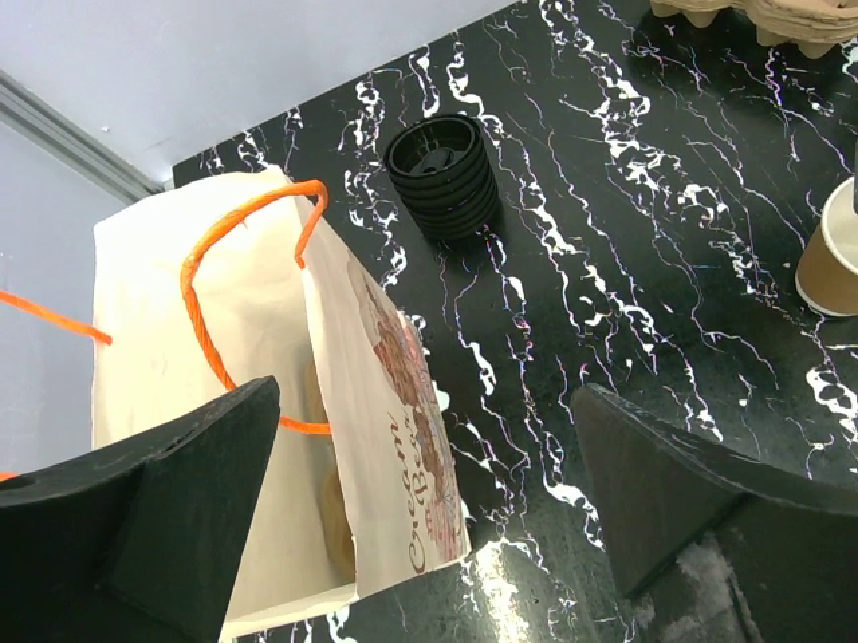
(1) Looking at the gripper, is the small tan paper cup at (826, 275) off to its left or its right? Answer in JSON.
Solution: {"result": "right"}
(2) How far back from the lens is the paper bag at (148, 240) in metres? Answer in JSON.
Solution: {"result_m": 0.282}
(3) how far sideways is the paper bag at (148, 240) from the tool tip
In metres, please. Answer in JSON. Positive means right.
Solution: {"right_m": -0.153}
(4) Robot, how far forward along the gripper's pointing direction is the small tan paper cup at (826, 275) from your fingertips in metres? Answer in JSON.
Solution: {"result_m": 0.180}
